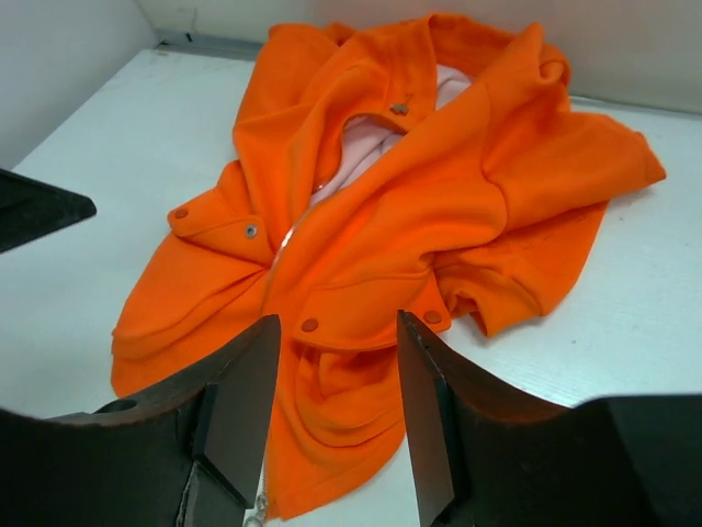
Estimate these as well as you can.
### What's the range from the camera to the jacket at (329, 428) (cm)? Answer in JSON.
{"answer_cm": 34.4}

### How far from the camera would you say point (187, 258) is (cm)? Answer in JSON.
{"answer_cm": 46.8}

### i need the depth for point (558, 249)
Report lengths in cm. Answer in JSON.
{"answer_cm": 42.0}

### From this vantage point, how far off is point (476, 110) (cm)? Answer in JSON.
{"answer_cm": 46.7}

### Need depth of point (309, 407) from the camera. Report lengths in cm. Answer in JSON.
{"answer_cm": 35.3}

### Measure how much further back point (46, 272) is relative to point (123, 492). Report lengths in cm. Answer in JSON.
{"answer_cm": 48.9}

